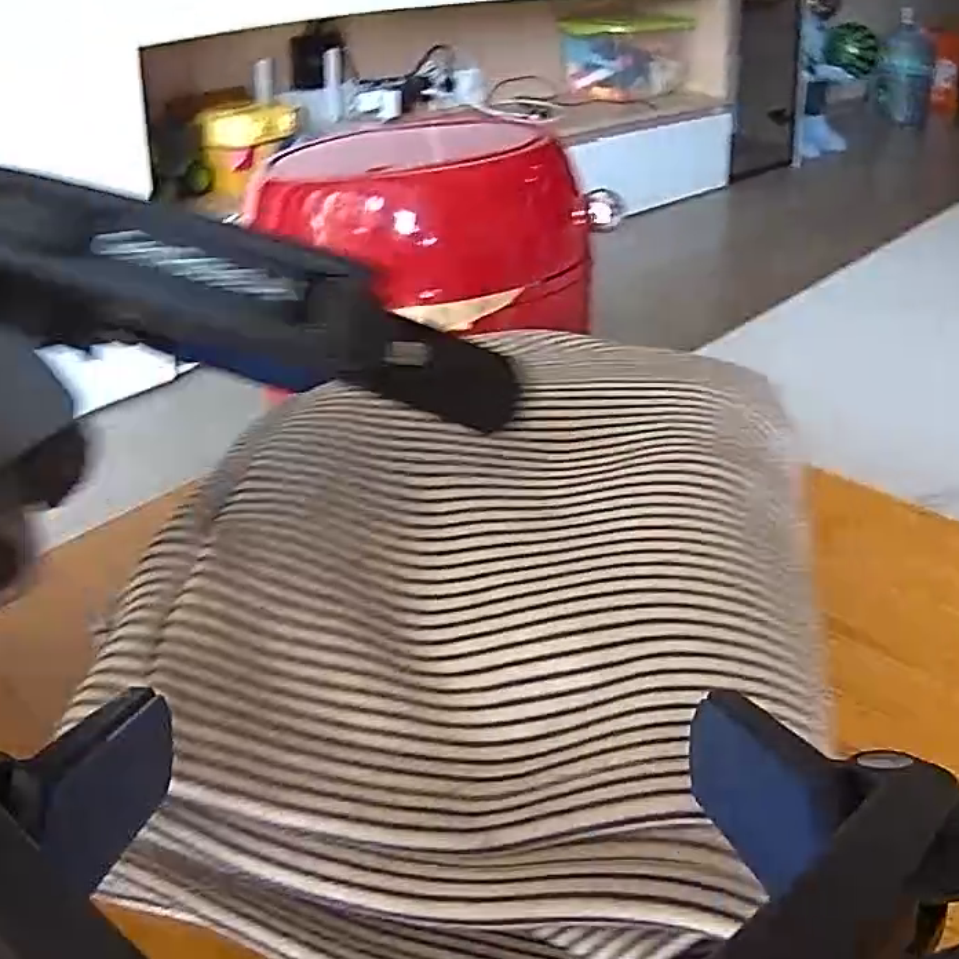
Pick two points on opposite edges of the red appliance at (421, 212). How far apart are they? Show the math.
Physical size ≈ 23.7 cm
Opposite edges: (258, 177), (589, 249)
Size in the image = sqrt((589 - 258)^2 + (249 - 177)^2) = 339 px
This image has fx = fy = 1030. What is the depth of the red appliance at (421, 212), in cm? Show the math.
Depth = focal length * physical size / size in the image = 1030 * 23.7 / 339 = 72.0 cm
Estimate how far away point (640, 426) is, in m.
0.235
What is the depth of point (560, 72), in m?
2.431
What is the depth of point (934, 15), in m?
3.875
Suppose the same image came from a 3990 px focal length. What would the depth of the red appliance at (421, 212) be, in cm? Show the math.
Depth = focal length * physical size / size in the image = 3990 * 23.7 / 339 = 278.9 cm
